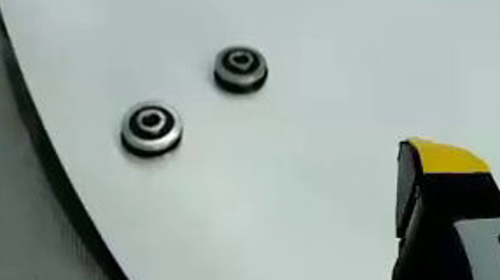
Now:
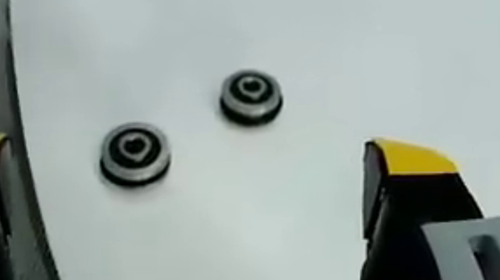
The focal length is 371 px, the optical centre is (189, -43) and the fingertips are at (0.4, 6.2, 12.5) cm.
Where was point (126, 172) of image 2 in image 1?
[146, 144]
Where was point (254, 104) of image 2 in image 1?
[243, 74]
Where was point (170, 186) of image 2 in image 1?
[184, 154]
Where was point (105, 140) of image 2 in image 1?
[125, 117]
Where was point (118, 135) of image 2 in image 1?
[136, 112]
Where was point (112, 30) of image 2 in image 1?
[105, 19]
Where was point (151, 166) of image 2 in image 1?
[166, 137]
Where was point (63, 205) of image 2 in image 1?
[95, 178]
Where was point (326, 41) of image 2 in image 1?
[299, 17]
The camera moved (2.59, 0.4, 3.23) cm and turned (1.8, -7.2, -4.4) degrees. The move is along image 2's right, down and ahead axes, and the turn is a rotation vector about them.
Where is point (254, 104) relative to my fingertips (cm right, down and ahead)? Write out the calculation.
Same point in image 1: (243, 74)
Lens distortion: too large to triangulate
Depth by eye: about 23.1 cm
Right of the camera: about 4.3 cm
Down from the camera: about 9.7 cm
Offset = (right, down, depth) - fingertips = (4.3, 9.7, 23.1) - (0.4, 6.2, 12.5) = (3.9, 3.5, 10.6) cm
Between the fingers? no
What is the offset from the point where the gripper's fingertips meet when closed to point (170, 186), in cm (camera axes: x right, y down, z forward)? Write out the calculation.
Same point in image 1: (184, 154)
Lens distortion: large, but it mostly cancels out here
Without the rotation = (184, 154) rotated by (-1.8, 7.2, 4.4) degrees = (215, 171)
Shift in x = 215 - 170 = 45 px
Pixels from centre = 215 - 189 = 26 px
Depth = (focal length * move right - pixels from centre * move ahead) / shift = (371 * 2.59 - 26 * 3.23) / 45 = (960.89 - 83.98) / 45 = 876.91 / 45 = 19.5 cm
Right of the camera: about -1.1 cm
Down from the camera: about 13.9 cm
Offset = (right, down, depth) - fingertips = (-1.1, 13.9, 19.5) - (0.4, 6.2, 12.5) = (-1.5, 7.7, 7.0) cm
Between the fingers? no
